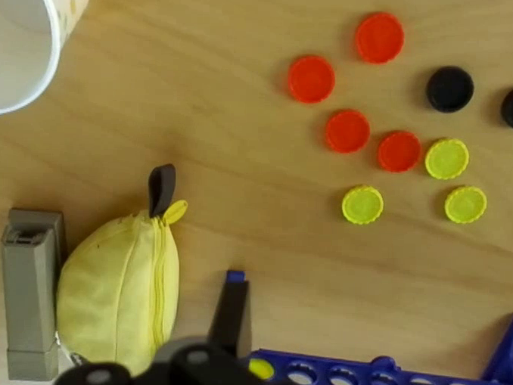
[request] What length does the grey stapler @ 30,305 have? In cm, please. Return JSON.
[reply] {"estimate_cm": 13.5}
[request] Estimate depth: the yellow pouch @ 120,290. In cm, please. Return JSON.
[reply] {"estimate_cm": 41.6}
